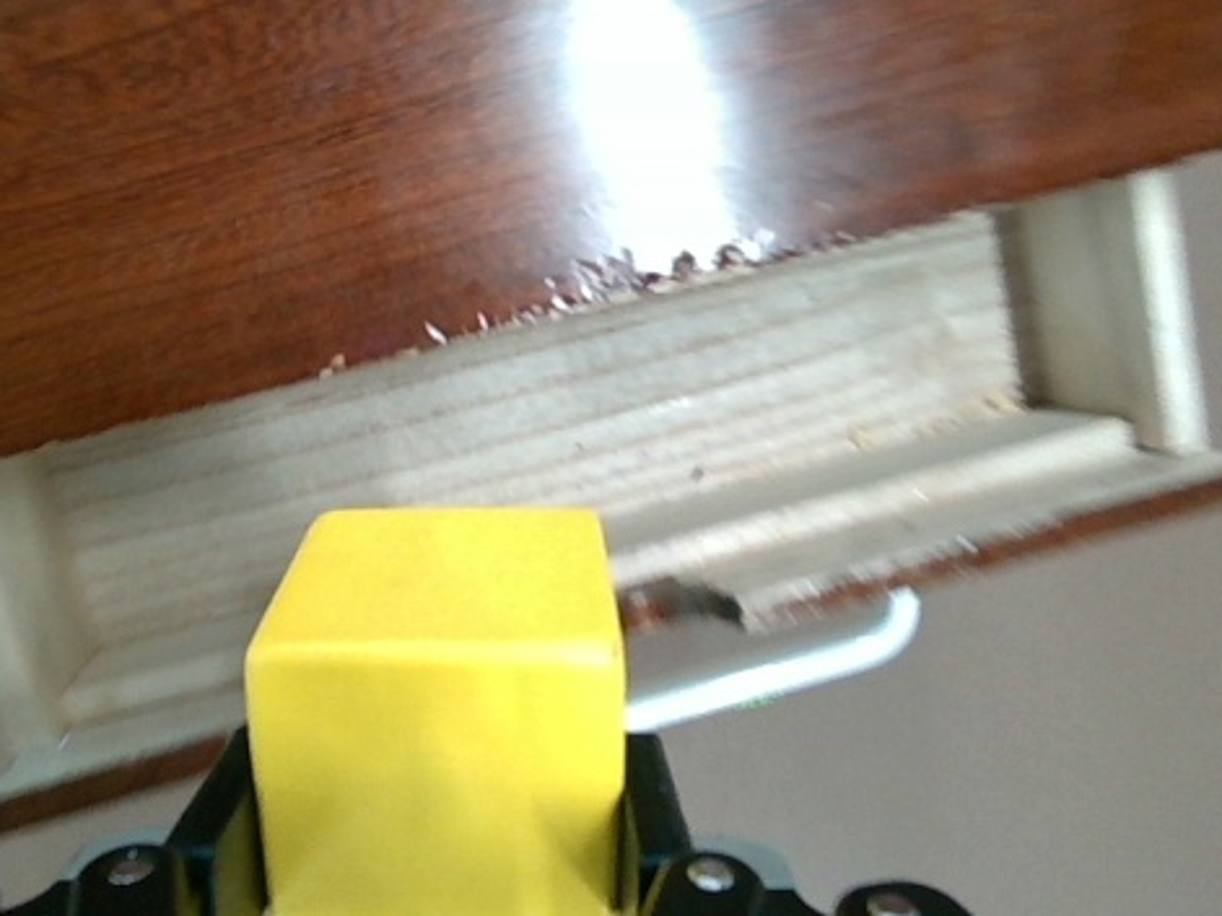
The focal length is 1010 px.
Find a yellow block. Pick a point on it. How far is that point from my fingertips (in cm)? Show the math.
Where the fingertips would meet: at (454, 787), depth ≈ 16.4 cm
Yellow block: at (437, 657), depth ≈ 13.4 cm
Forward = object depth − fingertip depth = 13.4 − 16.4 = -3.0 cm
Right of the fingertips ≈ 0.0 cm
Down from the fingertips ≈ -2.8 cm
Straight-line distance = √(forward² + right² + down²) = √((-3.0)² + 0.0² + (-2.8)²) = 4.1 cm
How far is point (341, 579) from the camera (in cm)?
15.3
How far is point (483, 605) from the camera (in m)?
0.15
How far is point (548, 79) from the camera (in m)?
0.21
